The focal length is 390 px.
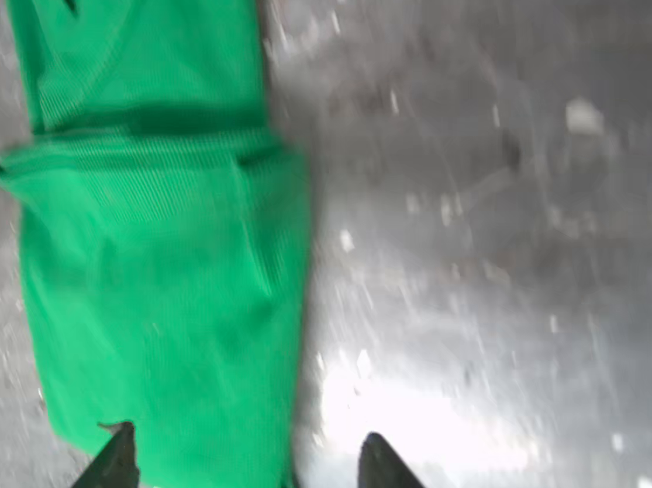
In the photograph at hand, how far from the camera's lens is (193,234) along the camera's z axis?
14.3 cm

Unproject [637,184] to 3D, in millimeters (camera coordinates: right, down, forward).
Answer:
(84, -16, 127)

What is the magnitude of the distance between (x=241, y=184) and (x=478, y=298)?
0.09 m

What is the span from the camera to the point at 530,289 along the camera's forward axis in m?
0.14

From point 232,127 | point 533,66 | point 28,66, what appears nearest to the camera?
point 533,66

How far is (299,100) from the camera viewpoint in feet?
0.49

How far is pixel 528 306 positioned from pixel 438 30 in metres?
0.09

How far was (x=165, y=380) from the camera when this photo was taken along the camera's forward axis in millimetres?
158

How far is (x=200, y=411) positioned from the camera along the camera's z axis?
0.16m

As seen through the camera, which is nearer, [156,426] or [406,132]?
[406,132]

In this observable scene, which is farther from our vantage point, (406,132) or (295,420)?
(295,420)

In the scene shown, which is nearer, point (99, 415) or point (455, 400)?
point (455, 400)

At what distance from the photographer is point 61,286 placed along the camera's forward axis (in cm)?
16.8

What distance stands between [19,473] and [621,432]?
1.131 feet

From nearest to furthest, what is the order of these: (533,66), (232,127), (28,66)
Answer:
(533,66) < (232,127) < (28,66)

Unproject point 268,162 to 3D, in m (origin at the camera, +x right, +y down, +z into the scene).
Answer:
(-0.021, -0.027, 0.136)

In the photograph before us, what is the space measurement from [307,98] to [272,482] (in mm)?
145

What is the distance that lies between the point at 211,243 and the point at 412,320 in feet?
0.26

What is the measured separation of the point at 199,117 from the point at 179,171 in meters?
0.03

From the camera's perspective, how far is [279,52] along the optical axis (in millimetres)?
150

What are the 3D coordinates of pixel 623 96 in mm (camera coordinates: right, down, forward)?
(80, -39, 124)

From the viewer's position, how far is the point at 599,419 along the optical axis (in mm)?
141

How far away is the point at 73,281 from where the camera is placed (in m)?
0.17
